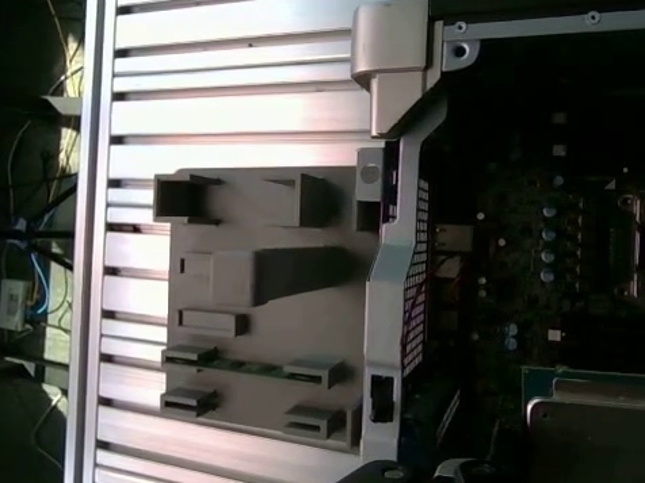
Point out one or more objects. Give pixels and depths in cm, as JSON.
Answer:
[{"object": "cpu", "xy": [614, 462], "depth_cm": 14.0}]

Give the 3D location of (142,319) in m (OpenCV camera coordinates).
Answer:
(-0.126, 0.055, 0.390)

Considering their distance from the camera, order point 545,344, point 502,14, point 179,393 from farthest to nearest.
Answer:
1. point 179,393
2. point 545,344
3. point 502,14

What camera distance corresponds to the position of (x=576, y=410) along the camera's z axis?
0.15 meters

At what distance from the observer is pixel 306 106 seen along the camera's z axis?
0.35 metres

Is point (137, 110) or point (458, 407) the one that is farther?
point (137, 110)

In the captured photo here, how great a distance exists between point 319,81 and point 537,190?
162 mm

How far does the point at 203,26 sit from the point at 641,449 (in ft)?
1.16

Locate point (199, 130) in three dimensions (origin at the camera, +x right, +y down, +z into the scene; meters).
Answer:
(-0.084, -0.077, 0.375)

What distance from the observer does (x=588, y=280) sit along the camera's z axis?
247 millimetres

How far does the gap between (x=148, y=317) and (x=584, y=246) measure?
0.29 m

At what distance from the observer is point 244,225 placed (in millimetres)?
350

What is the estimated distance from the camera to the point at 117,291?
39.2 centimetres

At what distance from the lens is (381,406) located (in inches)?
7.85

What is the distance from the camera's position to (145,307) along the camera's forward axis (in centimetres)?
38.7

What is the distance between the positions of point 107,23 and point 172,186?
14.2 cm

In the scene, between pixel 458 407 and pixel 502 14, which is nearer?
pixel 502 14

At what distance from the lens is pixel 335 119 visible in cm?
34.5
